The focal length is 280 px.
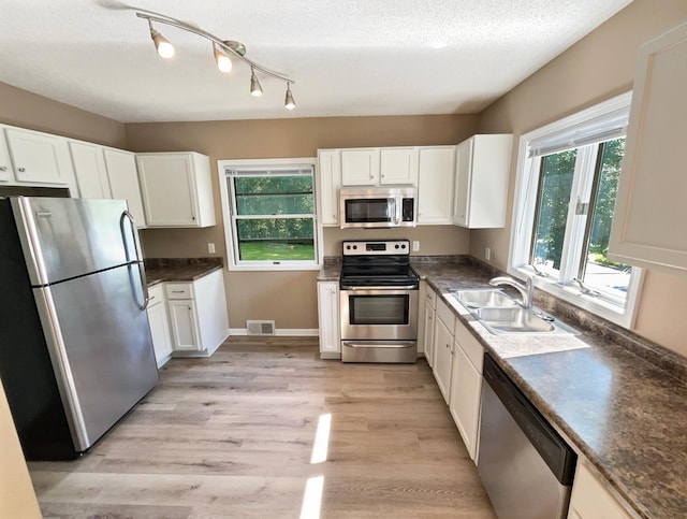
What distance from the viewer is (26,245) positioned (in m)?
1.58

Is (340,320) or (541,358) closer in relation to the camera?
(541,358)

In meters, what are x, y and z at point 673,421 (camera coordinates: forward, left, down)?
(0.91, -1.07, 0.53)

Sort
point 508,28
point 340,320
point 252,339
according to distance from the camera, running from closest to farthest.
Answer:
point 508,28 → point 340,320 → point 252,339

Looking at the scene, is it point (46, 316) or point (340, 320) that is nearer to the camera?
point (46, 316)

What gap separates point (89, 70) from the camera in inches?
75.1

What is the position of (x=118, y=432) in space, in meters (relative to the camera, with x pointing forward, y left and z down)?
(2.07, 1.67, 1.28)

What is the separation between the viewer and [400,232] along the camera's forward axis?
3.27 meters

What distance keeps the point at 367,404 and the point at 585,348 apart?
1.55 meters

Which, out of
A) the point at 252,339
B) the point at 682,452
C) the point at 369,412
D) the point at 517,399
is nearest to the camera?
the point at 682,452

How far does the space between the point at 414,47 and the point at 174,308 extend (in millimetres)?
3035

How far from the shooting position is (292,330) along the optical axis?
3490 millimetres

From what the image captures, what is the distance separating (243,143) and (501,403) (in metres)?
3.27

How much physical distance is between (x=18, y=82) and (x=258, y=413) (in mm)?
3059

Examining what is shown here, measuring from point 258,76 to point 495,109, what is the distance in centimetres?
215

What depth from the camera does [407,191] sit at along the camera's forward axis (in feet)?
9.21

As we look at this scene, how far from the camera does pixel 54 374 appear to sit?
1.73 meters

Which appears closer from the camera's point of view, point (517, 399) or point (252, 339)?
point (517, 399)

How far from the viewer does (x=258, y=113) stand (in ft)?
9.48

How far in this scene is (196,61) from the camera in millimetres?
1830

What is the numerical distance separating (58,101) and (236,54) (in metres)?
2.12

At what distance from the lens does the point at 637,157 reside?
92cm

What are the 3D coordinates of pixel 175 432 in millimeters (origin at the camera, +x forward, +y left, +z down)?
(2070, 1242, 1278)
